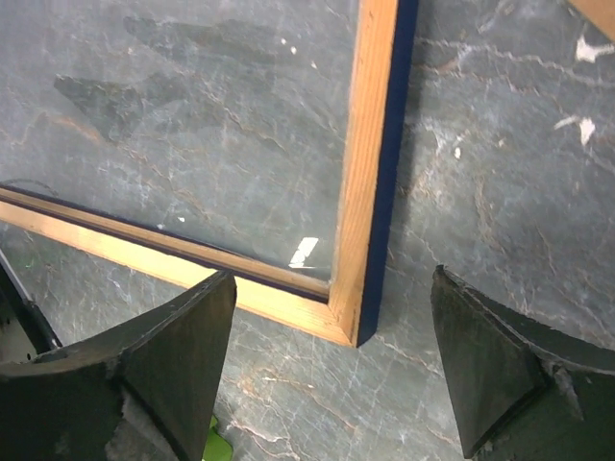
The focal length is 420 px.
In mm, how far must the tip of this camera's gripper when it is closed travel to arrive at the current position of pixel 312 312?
32

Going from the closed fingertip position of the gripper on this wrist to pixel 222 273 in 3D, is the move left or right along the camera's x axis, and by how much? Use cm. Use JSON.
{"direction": "left", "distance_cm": 3.6}

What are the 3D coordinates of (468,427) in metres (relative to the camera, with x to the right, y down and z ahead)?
(0.042, 0.052, 0.105)

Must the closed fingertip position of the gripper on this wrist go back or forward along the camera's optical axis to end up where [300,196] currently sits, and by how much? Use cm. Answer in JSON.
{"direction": "forward", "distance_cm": 4.7}

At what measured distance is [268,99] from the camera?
0.658 feet

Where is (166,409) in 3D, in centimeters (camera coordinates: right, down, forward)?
(-3.0, 3.9, 9.2)

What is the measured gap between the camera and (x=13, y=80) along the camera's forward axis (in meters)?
0.338

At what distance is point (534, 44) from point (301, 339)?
0.158 metres

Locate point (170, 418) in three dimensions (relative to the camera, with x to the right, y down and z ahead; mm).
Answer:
(-30, 42, 93)

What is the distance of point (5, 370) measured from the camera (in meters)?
0.058

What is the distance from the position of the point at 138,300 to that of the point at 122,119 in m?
0.115

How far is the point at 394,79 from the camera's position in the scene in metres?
0.151

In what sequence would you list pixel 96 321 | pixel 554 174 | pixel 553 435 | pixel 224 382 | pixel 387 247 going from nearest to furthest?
pixel 553 435 → pixel 554 174 → pixel 387 247 → pixel 224 382 → pixel 96 321

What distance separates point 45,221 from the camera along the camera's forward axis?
298mm

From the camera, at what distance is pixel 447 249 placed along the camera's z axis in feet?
0.523

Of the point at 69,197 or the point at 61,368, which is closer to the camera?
the point at 61,368

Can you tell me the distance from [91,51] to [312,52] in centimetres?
17.2

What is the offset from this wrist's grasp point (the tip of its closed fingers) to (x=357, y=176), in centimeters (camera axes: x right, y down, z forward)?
(1.1, -3.8, 0.8)

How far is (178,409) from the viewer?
9.8 cm

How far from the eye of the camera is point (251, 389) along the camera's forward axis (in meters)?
0.228

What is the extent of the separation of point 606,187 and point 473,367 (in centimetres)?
7.8

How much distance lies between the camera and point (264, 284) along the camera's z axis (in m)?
0.193

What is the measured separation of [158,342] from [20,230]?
0.342 m

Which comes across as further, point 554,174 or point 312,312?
point 312,312

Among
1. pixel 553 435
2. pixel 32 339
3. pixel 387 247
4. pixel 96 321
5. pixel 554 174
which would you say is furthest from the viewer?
pixel 32 339

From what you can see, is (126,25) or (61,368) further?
(126,25)

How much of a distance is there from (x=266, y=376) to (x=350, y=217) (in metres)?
0.108
